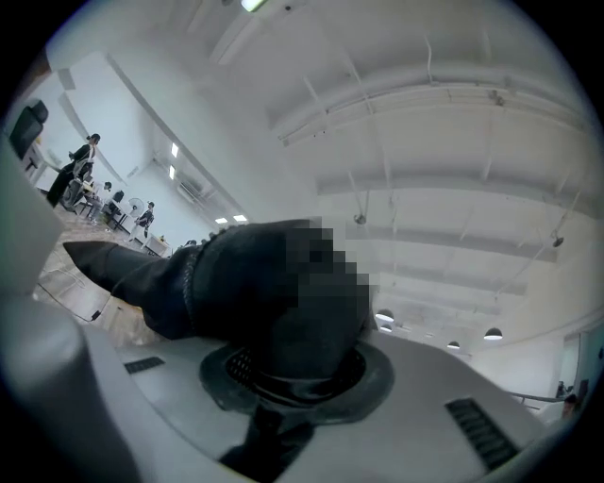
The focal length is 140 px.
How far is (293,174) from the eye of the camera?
7.700 feet

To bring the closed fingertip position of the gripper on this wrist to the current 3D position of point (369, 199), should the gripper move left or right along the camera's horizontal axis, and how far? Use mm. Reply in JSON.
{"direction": "right", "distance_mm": 1291}

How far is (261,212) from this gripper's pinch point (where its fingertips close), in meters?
2.15

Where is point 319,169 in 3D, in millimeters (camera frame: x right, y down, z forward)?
(320, -1384, 2346)

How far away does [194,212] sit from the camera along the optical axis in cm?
539.0

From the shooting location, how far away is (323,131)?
5.136 feet

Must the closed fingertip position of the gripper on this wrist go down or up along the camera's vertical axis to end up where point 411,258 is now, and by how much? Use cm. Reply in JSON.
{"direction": "down", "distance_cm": 24.8}

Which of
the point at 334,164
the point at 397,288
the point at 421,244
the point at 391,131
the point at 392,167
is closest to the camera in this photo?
the point at 391,131

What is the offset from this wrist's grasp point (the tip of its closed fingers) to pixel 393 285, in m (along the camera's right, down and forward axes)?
(3.155, 1.259, 4.243)

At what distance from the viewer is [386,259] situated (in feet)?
12.20

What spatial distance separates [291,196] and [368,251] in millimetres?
2656

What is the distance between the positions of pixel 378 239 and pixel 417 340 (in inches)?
194.02

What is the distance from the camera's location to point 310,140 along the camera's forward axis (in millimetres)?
1773

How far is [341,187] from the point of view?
2447mm

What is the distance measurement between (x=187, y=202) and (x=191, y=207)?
26.3 centimetres

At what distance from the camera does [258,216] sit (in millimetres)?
2055

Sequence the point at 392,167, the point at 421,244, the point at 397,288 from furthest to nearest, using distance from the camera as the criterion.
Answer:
the point at 397,288 > the point at 421,244 > the point at 392,167

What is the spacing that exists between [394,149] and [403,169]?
13.47 inches

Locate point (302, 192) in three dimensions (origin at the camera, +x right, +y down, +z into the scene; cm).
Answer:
(1.9, -103.0, 261.1)

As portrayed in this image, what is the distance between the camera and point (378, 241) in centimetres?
326.5

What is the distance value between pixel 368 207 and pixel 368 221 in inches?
16.96

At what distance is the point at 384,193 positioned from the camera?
220.9 cm

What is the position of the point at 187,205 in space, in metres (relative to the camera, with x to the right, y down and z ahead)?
(-4.920, -1.818, 5.090)

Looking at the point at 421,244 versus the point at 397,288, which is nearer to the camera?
the point at 421,244

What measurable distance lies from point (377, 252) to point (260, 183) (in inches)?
131.01

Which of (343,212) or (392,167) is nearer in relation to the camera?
(392,167)
